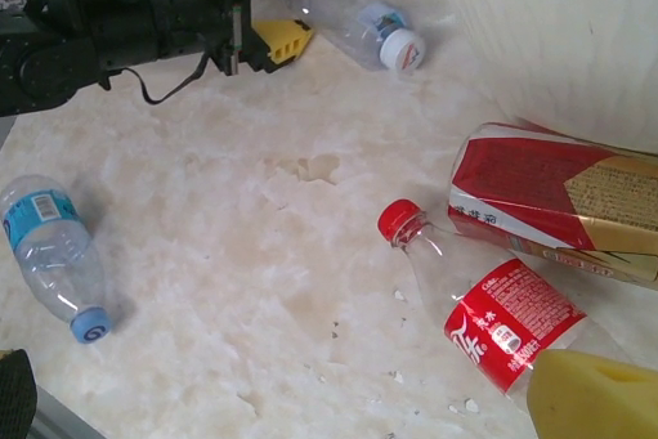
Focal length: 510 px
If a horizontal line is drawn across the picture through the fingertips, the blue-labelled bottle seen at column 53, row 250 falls above it.
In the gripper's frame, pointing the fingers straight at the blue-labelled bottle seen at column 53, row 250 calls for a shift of 213 mm left and 193 mm down.
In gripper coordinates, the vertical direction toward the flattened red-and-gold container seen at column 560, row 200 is down.
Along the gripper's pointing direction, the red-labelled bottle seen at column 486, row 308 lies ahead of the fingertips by 142 mm.
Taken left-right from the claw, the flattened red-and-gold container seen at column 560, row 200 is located 149 mm right.
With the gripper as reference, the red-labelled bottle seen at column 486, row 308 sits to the right.
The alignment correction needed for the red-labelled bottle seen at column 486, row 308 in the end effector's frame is 110 mm right and 102 mm down.
